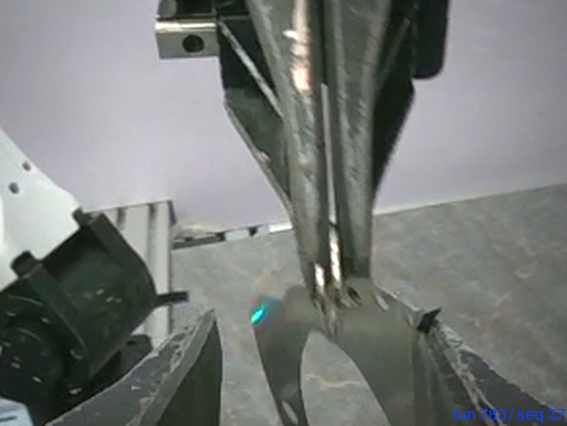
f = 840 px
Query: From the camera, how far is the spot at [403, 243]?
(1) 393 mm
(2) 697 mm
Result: (2) 697 mm
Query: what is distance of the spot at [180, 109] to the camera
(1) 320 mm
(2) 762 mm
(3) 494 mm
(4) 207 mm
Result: (2) 762 mm
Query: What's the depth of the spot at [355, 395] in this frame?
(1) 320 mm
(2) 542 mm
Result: (2) 542 mm
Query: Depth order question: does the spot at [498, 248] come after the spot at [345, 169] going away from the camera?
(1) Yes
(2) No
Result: (1) Yes
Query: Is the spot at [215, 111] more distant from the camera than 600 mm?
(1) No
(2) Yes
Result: (2) Yes
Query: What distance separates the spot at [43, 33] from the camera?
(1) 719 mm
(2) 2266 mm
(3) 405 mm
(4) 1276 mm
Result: (1) 719 mm
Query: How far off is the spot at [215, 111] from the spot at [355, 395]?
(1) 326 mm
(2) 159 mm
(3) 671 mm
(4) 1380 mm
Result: (1) 326 mm
